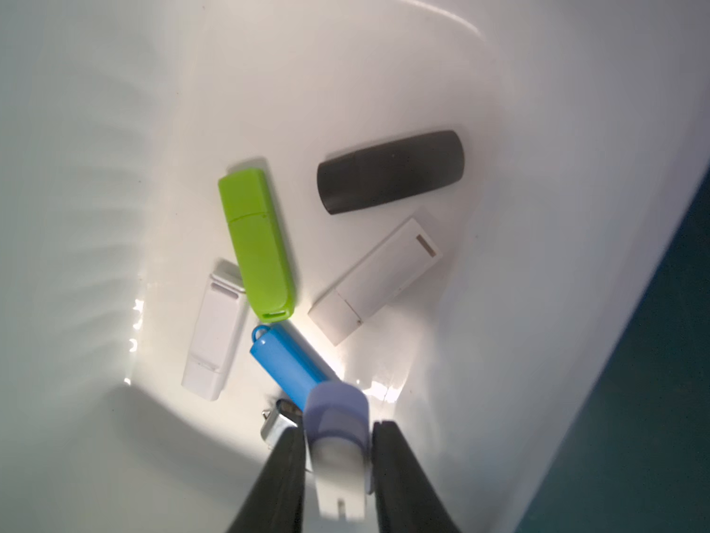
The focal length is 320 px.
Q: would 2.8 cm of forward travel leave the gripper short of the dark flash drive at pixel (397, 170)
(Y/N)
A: Y
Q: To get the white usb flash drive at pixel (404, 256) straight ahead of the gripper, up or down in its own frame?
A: up
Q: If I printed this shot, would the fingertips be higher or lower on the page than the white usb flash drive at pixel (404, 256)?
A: lower
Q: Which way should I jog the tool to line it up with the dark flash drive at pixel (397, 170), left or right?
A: right
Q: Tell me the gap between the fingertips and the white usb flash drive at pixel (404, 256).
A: approximately 2.7 in
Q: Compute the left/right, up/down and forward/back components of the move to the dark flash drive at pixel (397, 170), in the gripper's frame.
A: 0.9 in to the right, 2.6 in up, 2.0 in forward
